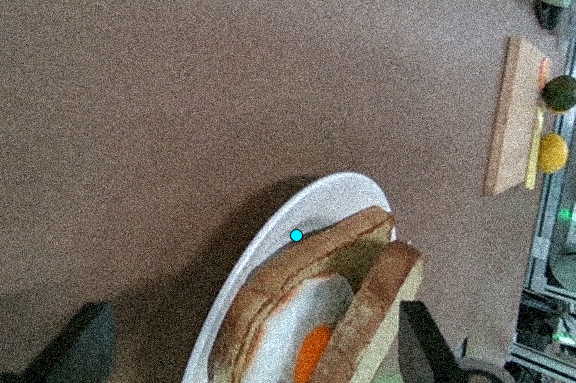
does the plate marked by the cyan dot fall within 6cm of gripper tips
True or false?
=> False.
